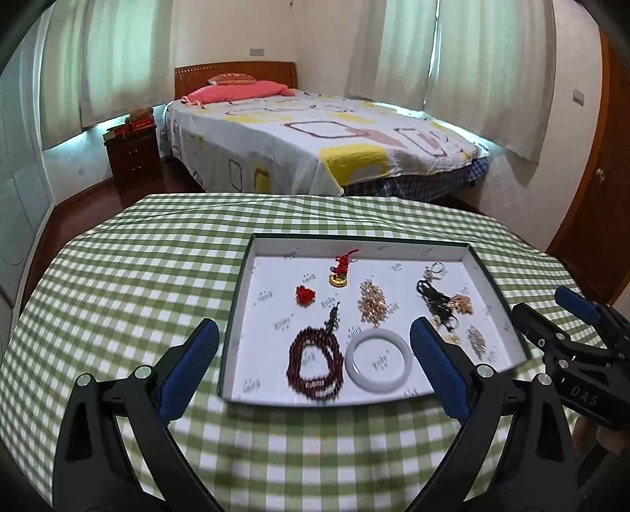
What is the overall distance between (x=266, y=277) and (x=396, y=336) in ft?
0.551

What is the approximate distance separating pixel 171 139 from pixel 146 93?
0.604m

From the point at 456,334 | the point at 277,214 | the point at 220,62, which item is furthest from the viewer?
the point at 220,62

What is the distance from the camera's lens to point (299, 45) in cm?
200.0

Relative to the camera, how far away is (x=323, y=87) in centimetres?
209.9

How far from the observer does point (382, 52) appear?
1338mm

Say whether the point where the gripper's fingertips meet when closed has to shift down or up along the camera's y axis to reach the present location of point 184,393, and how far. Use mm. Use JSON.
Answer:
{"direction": "down", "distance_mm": 18}

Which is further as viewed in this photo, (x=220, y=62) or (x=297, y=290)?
(x=220, y=62)

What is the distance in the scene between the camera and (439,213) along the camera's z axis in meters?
0.505

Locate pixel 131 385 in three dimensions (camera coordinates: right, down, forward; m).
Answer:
(-0.063, 0.045, 0.056)

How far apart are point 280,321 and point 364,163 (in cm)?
44.2

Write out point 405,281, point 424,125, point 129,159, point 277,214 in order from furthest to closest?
1. point 129,159
2. point 424,125
3. point 277,214
4. point 405,281

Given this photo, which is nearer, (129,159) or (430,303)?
(430,303)

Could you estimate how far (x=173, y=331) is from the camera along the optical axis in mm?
225

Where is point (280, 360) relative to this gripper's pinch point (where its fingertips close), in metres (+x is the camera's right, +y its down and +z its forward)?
(-0.034, 0.067, 0.086)

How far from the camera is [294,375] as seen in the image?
0.660 feet

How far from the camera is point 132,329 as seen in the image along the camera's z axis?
21.5 cm

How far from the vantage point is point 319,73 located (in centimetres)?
203.3

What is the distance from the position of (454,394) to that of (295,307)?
213mm

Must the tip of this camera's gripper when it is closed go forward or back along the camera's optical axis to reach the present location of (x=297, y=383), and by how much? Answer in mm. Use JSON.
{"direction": "forward", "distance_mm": 67}

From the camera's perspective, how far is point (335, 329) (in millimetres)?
248

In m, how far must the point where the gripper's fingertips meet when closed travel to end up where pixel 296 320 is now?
0.130

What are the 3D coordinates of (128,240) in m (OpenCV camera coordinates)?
(-0.326, -0.023, 0.330)

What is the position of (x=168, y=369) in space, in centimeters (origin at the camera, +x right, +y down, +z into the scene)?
(-5.5, 4.3, 7.0)

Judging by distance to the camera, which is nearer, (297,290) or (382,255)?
(297,290)

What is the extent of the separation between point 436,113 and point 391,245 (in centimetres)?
161.1

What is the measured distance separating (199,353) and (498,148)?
1.817 metres
